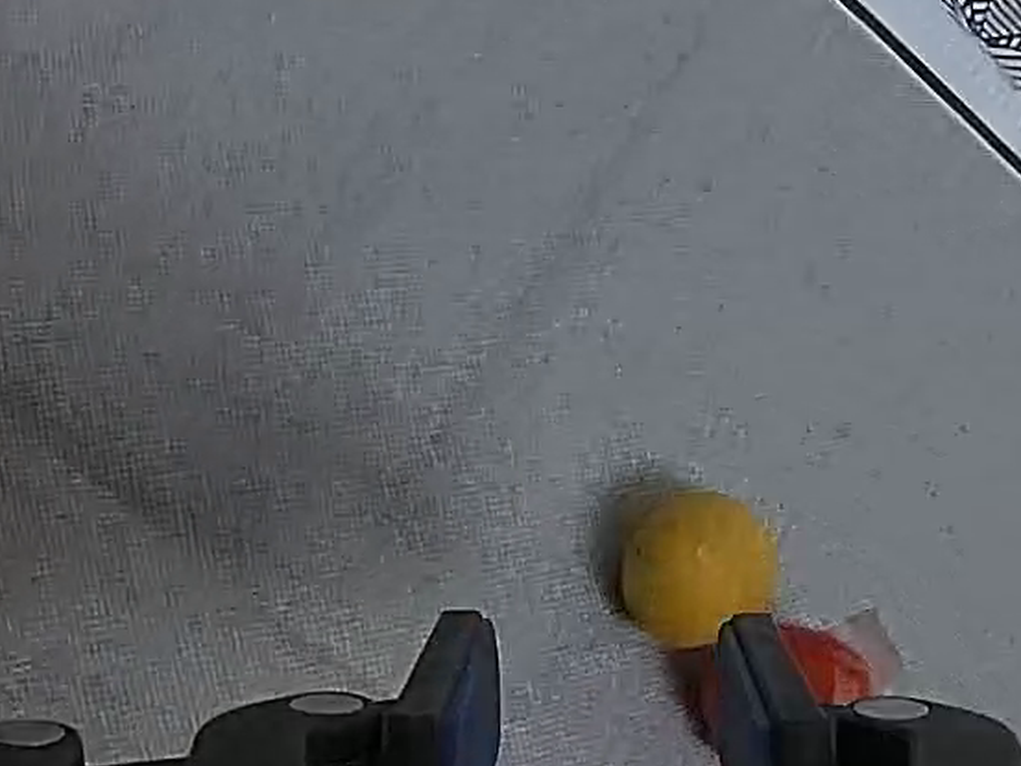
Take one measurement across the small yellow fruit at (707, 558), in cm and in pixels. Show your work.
Actual size ≈ 2.8 cm
Edges: (625, 604), (764, 527)
Size in the image = √((764 − 625)² + (604 − 527)²) = 159 px
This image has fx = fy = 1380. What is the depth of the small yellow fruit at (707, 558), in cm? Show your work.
Distance from the camera = focal length × actual size ÷ size in the image = 1380 × 2.8 ÷ 159 = 24.3 cm
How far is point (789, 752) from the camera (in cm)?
10.7
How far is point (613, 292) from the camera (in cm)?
26.7
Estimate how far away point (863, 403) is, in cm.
29.2
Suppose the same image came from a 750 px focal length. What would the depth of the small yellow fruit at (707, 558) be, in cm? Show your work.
Distance from the camera = focal length × actual size ÷ size in the image = 750 × 2.8 ÷ 159 = 13.2 cm
